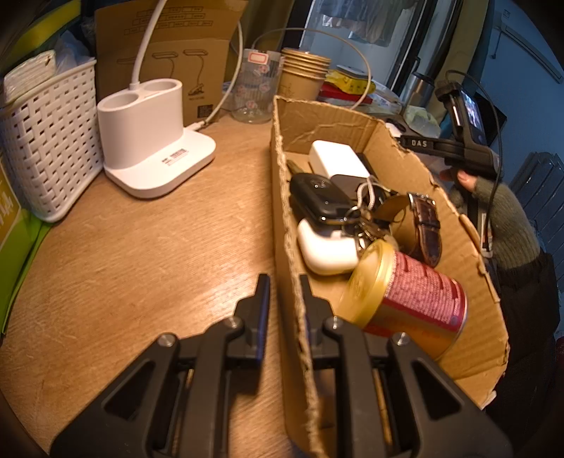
For my depth test, please say which of the white earbud case at 325,252 and the white charger at 336,158 is the farther object.
Answer:
The white charger.
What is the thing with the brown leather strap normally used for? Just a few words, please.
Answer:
Telling the time
Find the depth of the brown-strap watch at 427,225. Use mm.
Answer:
108 millimeters.
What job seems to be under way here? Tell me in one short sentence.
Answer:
The grippers seem to be handling a cardboard box filled with small everyday items.
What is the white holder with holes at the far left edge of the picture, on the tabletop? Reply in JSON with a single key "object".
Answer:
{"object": "white plastic basket"}
